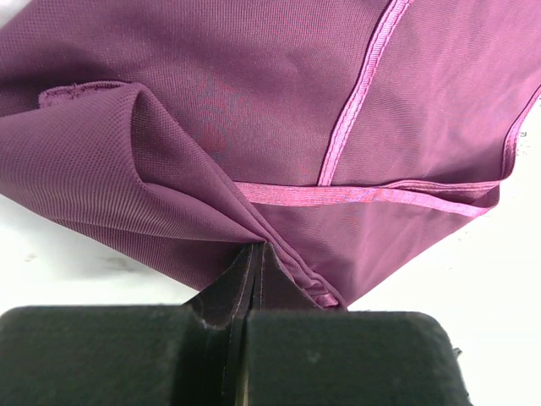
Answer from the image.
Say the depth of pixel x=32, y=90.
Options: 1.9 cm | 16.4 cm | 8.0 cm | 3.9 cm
8.0 cm
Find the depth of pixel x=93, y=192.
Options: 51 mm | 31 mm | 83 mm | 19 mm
83 mm
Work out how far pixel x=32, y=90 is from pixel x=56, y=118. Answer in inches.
0.5 in
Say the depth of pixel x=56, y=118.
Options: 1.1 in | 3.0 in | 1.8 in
3.0 in
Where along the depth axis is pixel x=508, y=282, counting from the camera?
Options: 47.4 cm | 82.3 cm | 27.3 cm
47.4 cm
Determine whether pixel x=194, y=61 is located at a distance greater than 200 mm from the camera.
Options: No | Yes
No
